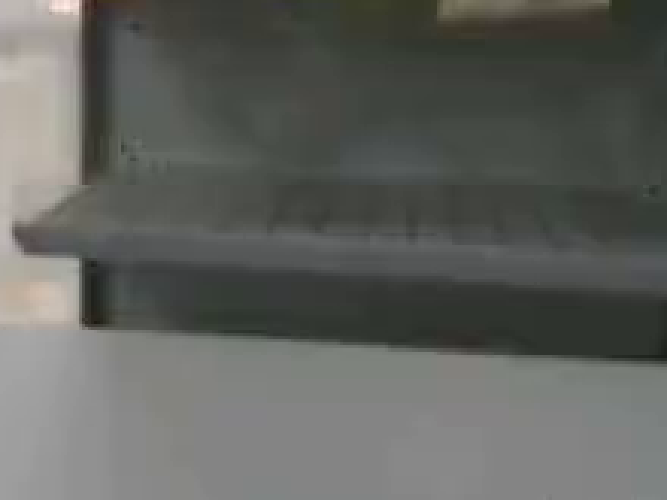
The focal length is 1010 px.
* **the surface at column 486, row 440 depth (from camera):** 0.52 meters
* **camera range to the surface at column 513, row 228:** 1.29 meters
* **further back: the surface at column 432, row 201 or the surface at column 374, row 268:** the surface at column 432, row 201
* **camera range to the surface at column 110, row 7:** 1.53 meters
* **the surface at column 144, row 46 depth value:** 1.54 meters
* **camera-to-surface at column 662, row 331 distance:** 1.52 meters
